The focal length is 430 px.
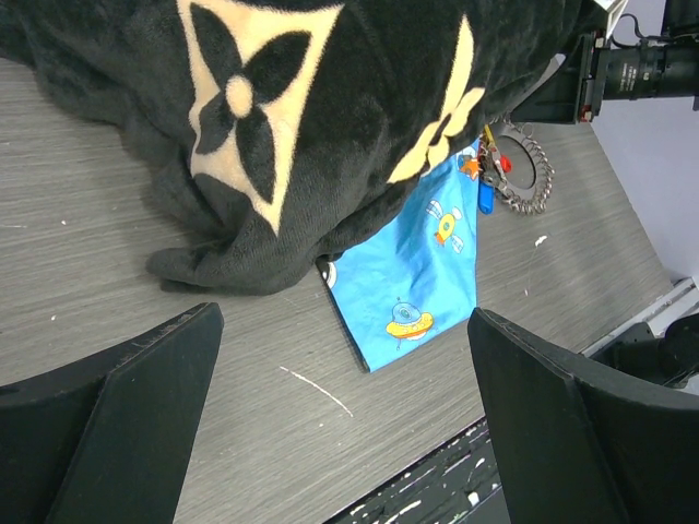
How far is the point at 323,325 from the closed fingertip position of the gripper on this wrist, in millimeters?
247

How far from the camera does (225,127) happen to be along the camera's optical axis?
0.848 ft

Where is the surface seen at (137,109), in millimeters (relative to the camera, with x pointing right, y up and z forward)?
(-162, 118, 325)

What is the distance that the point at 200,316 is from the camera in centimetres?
12.9

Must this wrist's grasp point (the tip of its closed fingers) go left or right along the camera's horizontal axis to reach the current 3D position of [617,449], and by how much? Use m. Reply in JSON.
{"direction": "right", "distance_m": 0.045}

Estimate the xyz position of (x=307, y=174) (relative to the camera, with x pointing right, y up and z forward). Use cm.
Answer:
(-2.5, 5.4, 26.0)

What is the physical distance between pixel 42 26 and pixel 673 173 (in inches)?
34.08

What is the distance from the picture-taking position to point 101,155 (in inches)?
13.56

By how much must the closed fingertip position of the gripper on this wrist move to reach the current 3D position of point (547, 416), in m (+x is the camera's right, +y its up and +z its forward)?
(0.045, -0.016, -0.059)

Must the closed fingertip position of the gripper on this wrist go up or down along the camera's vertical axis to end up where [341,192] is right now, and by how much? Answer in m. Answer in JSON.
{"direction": "up", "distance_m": 0.064}

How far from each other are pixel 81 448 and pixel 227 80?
8.97 inches

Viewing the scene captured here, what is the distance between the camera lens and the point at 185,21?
9.91 inches

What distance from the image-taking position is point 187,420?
11.9 centimetres

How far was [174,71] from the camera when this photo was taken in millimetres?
269

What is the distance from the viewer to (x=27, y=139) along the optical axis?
323mm

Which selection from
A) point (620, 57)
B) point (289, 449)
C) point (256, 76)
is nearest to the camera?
point (256, 76)

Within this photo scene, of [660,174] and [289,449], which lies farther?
[660,174]

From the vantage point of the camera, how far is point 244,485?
321mm

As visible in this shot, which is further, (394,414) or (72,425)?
(394,414)

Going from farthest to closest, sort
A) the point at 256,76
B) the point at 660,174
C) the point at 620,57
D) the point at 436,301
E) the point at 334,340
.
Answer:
the point at 660,174
the point at 620,57
the point at 436,301
the point at 334,340
the point at 256,76

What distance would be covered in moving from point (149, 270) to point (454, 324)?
307mm

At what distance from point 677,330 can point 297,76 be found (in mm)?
497

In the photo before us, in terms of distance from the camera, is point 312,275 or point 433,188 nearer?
point 312,275

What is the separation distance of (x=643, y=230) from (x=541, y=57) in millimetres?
436

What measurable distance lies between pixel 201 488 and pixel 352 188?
241mm

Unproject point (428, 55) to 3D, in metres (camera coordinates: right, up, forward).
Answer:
(0.054, 0.143, 0.291)

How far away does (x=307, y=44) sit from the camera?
0.245 metres
